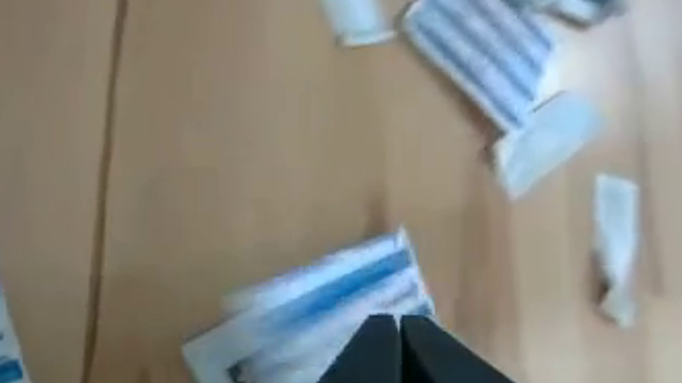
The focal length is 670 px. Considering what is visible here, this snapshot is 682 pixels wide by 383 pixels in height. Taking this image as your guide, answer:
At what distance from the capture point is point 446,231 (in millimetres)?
217

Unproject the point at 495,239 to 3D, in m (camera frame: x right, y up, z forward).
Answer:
(0.053, -0.017, 0.229)

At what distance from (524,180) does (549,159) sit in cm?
1.7

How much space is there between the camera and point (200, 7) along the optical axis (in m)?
0.187

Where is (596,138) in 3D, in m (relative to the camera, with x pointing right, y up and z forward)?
(0.105, 0.021, 0.275)

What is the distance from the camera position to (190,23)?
0.185m

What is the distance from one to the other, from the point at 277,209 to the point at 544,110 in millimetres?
125

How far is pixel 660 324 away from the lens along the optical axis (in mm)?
271

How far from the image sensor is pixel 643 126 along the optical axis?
29.8cm

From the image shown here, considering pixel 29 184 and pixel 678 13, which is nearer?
pixel 29 184

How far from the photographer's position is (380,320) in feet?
0.336

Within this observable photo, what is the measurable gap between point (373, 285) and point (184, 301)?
0.189 feet

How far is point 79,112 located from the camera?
16.2 centimetres

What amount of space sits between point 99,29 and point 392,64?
9.2 cm

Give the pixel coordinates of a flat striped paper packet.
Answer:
(303,334)

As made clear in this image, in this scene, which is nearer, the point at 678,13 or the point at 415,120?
the point at 415,120

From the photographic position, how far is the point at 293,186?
0.190 m
